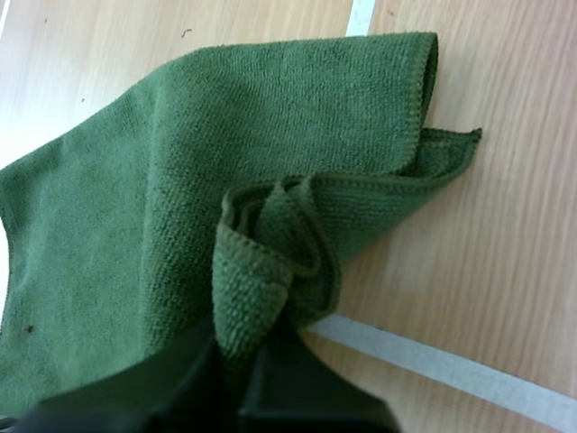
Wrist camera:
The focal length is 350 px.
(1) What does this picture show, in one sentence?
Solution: A green cloth is bunched up at a dark gripper, with the rest of it spread over a light wood-grain surface.
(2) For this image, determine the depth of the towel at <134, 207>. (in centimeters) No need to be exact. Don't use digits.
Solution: Twenty-one centimetres
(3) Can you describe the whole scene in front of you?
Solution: You are looking at a green, towel-like cloth with stitched edges, part of it lying on a pale wood-grain surface and part of it gathered and folded up near your dark gripper at the bottom of the view. Pale strips run across the surface, and a few small dark specks or bits of debris are scattered on it.
